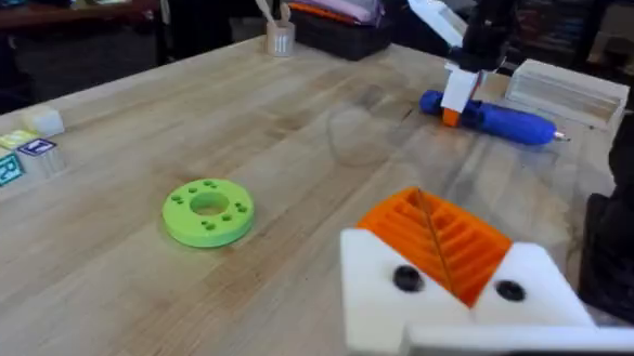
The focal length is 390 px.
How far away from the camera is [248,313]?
0.320m

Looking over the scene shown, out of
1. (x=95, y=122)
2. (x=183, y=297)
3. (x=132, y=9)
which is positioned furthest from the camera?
(x=132, y=9)

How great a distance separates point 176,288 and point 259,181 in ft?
0.554

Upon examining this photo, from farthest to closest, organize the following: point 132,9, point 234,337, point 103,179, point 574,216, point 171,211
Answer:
point 132,9, point 574,216, point 103,179, point 171,211, point 234,337

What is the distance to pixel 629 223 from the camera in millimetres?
377

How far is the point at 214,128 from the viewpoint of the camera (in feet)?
1.818

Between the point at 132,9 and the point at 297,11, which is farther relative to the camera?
the point at 132,9

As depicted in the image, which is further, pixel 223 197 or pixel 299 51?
pixel 299 51

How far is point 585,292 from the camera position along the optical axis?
364 millimetres

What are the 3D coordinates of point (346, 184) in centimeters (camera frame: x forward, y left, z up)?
(48.1, -3.6, -0.8)

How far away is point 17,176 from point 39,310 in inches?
7.46

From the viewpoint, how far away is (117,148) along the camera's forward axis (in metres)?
0.489

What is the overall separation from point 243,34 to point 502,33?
1.890m

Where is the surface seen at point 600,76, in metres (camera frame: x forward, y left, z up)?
(1.502, -1.082, 0.388)

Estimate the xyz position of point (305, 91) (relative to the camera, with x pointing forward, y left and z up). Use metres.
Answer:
(0.686, 0.021, 0.150)

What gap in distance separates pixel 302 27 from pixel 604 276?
2.249 feet

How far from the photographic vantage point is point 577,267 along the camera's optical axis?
405 mm

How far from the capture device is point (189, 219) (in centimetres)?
37.4

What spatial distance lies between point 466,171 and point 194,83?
1.474ft

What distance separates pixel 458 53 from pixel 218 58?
43.6 centimetres

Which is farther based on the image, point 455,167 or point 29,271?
point 455,167

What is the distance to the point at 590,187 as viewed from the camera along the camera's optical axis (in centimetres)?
53.5

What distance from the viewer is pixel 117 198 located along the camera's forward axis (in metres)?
0.415
